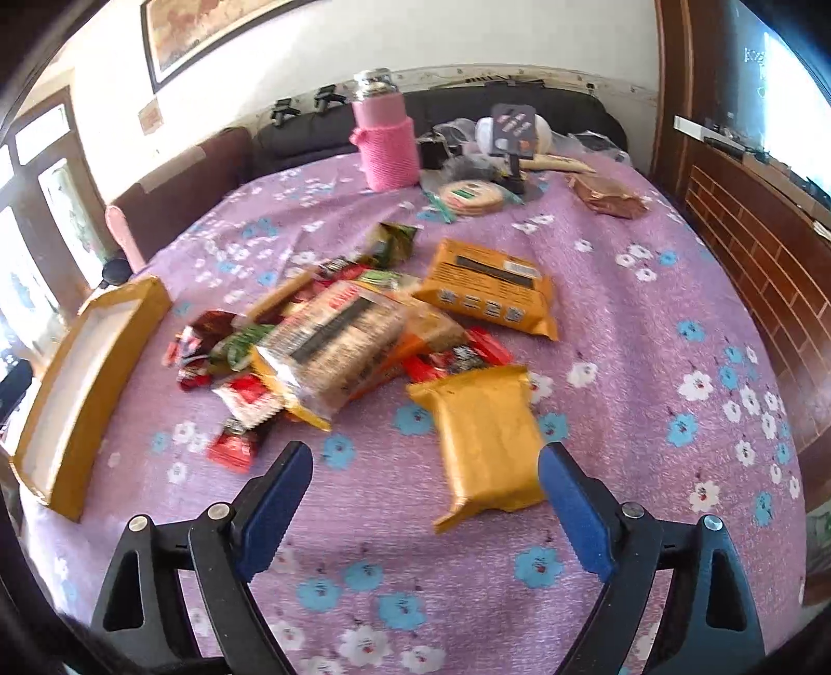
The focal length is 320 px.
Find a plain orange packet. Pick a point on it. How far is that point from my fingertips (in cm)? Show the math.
Where the fingertips would meet: at (426, 445), depth ~ 12.9 cm
Plain orange packet: at (483, 442), depth ~ 13.7 cm
Ahead = object depth - fingertip depth = 13.7 - 12.9 = 0.8 cm
Right of the fingertips ~ 2.5 cm
Down from the fingertips ~ 0.1 cm
Straight-line distance = sqrt(ahead**2 + right**2 + down**2) = sqrt(0.8**2 + 2.5**2 + 0.1**2) = 2.6 cm
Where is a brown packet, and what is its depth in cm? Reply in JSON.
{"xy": [608, 195], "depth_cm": 28.9}
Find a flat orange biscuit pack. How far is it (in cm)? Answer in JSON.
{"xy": [488, 286], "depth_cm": 20.4}
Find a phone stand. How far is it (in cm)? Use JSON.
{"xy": [514, 135], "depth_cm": 32.0}
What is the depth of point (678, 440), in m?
0.138
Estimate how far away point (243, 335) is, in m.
0.206
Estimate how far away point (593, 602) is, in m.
0.097
